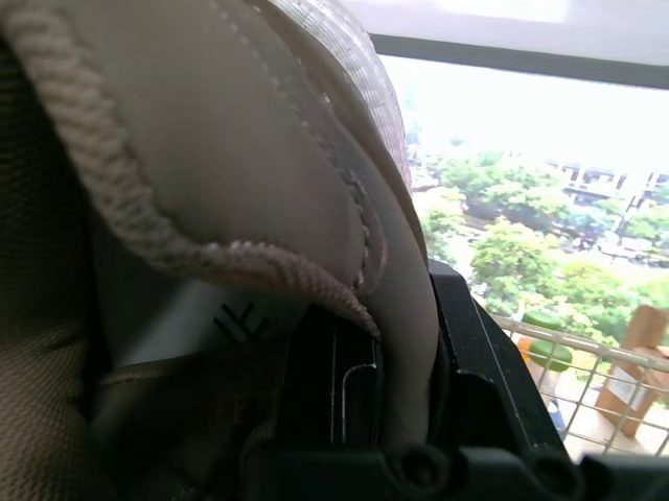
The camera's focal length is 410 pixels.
does pixel (459,328) exceed 29 millimeters in distance from the camera
(Y/N) Y
Depth check: which is nearer the camera, pixel (208,368) or pixel (389,192)? Reply in plain English. Between pixel (208,368) and pixel (389,192), the one closer to the camera is pixel (389,192).
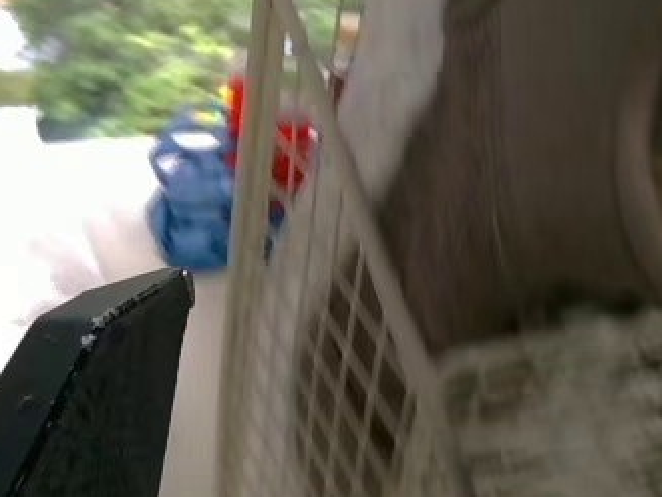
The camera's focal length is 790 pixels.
does pixel (105,365) exceed 50 millimeters in distance from the camera
(Y/N) Y
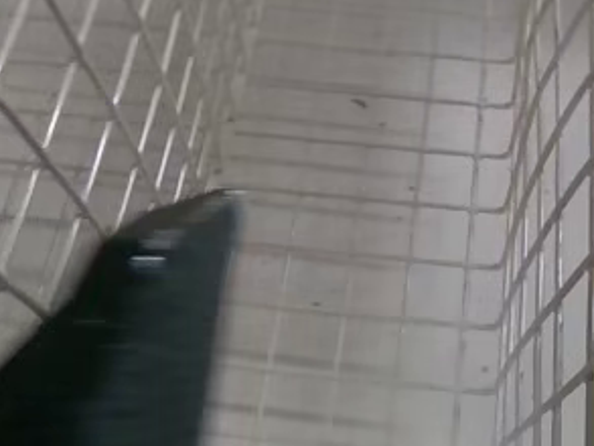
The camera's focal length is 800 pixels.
does pixel (408,315) exceed 100 millimeters in distance from the camera
(Y/N) Y
